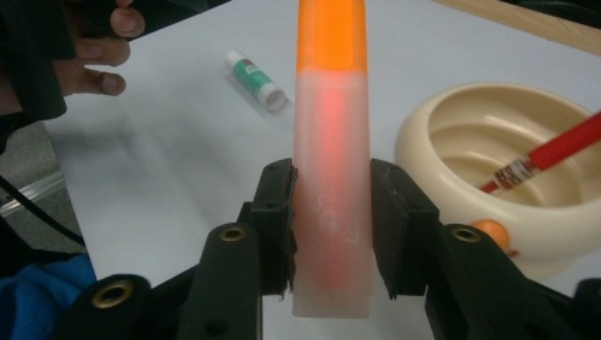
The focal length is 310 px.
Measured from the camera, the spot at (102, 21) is 19.3cm away.
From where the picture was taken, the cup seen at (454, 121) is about 18.4cm away.
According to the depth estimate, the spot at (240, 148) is 29.2cm from the camera.
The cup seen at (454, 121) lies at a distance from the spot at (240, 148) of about 18.4cm.
